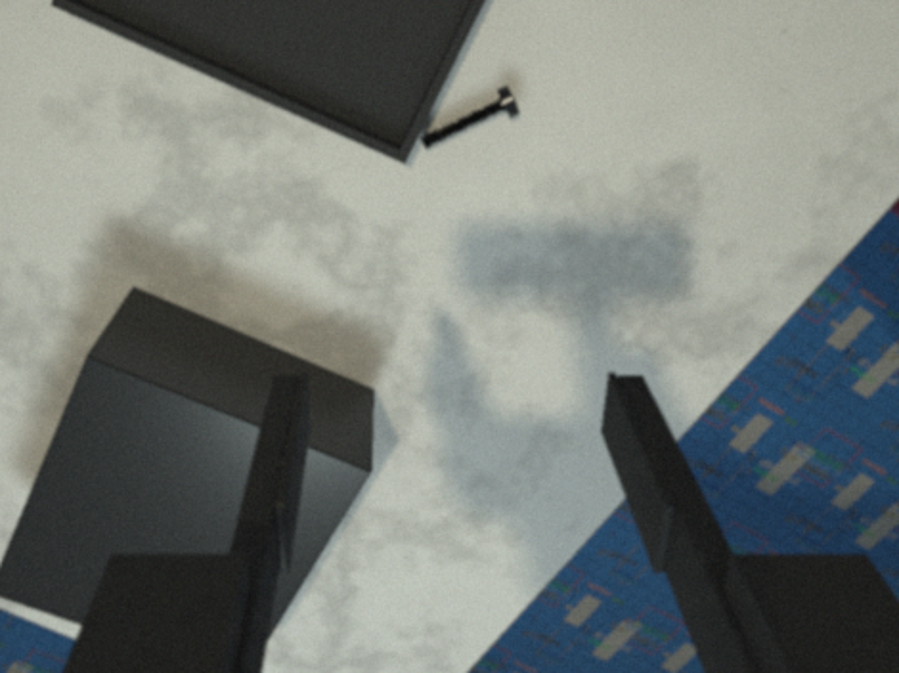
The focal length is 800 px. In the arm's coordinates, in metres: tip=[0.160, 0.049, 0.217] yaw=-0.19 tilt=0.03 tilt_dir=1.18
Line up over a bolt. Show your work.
Bolt: pixel (473, 119)
Going straight down, the gripper lands at: (419, 133)
Error right in the picture ≈ 0.020 m
Error up in the picture ≈ 0.004 m
Picture right, in the arm's axes = (cos(yaw), sin(yaw)) = (cos(-0.19), sin(-0.19)) = (0.982, -0.189)
Picture up, in the arm's axes = (-sin(yaw), cos(yaw)) = (0.189, 0.982)
Move = error right * picture right + error up * picture up = 0.020 * (0.982, -0.189) + 0.004 * (0.189, 0.982) = (0.020, 0.000) m
Target = tip + move = (0.160, 0.049) + (0.020, 0.000) = (0.180, 0.049) m
Distance to move = sqrt(0.020^2 + 0.000^2) = 0.02000 m
Already lined up (within 0.02 m)? 0.02000 >= 0.02, so no
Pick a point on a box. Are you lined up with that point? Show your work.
Box: pixel (175, 455)
Going straight down, the gripper lands at: (419, 133)
Error right in the picture ≈ -0.087 m
Error up in the picture ≈ -0.105 m
Picture right, in the arm's axes = (cos(yaw), sin(yaw)) = (cos(-0.19), sin(-0.19)) = (0.982, -0.189)
Picture up, in the arm's axes = (-sin(yaw), cos(yaw)) = (0.189, 0.982)
Move = error right * picture right + error up * picture up = -0.087 * (0.982, -0.189) + (-0.105) * (0.189, 0.982) = (-0.105, -0.087) m
Target = tip + move = (0.160, 0.049) + (-0.105, -0.087) = (0.055, -0.038) m
Distance to move = sqrt((-0.105)^2 + (-0.087)^2) = 0.136 m
Lined up (within 0.02 m)? 0.136 >= 0.02, so no
